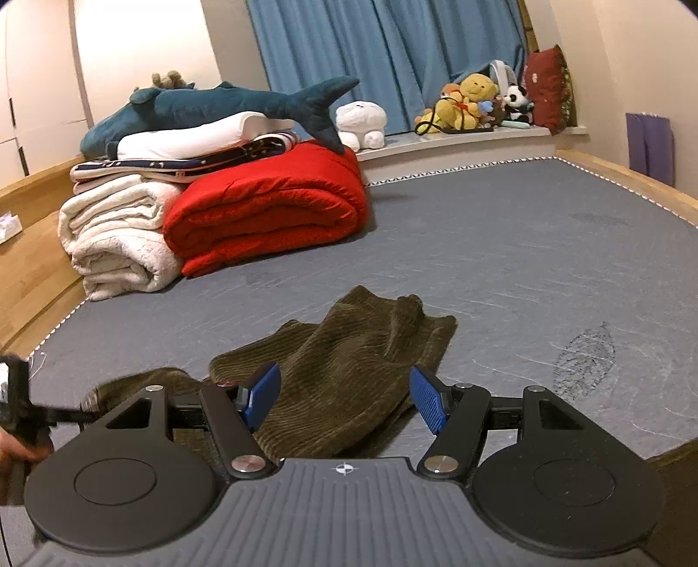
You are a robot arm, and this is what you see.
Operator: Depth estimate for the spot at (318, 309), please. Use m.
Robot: 0.584m
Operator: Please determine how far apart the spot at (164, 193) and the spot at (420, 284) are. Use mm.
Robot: 814mm
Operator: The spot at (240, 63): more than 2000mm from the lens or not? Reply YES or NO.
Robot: NO
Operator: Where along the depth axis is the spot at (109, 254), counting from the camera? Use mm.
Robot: 895mm
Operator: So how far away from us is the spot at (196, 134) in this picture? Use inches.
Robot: 32.6in
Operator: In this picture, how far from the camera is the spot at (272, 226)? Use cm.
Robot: 83.2cm
